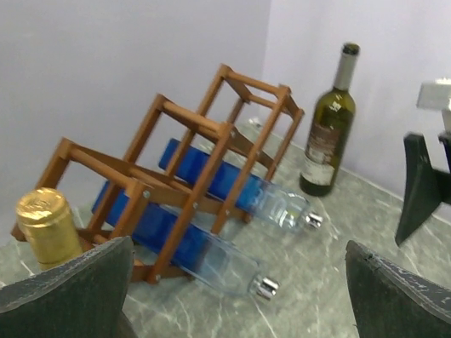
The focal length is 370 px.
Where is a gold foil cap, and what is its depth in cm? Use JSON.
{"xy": [45, 220], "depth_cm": 21.1}
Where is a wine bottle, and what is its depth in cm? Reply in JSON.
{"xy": [333, 117], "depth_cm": 64.0}
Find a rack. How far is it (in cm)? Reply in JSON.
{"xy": [150, 187], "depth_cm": 37.8}
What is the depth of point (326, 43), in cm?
77.4
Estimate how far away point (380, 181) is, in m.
0.850
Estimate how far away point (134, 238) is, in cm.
53.7
